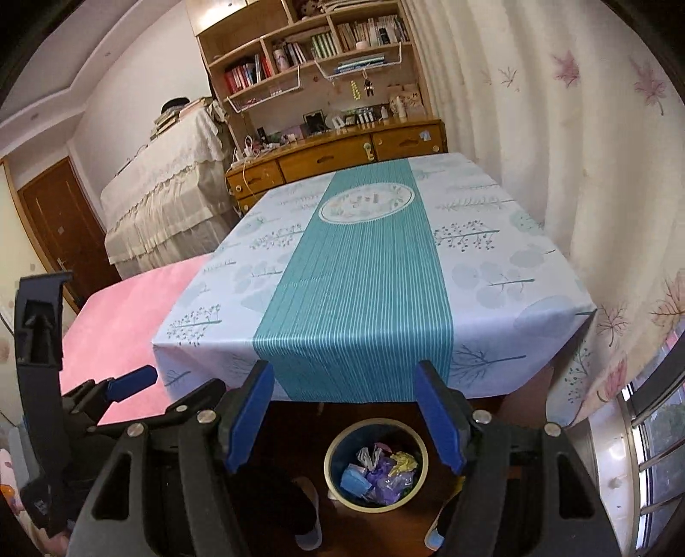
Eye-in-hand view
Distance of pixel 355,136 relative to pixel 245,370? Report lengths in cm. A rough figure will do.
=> ~114 centimeters
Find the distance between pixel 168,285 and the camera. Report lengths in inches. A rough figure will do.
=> ~32 inches
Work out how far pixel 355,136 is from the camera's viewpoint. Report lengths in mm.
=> ~1068 millimeters
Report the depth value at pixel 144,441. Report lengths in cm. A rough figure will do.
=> ~6 centimeters
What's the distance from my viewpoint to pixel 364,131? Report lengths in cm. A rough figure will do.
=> ~104 centimeters
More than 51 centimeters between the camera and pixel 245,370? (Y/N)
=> N
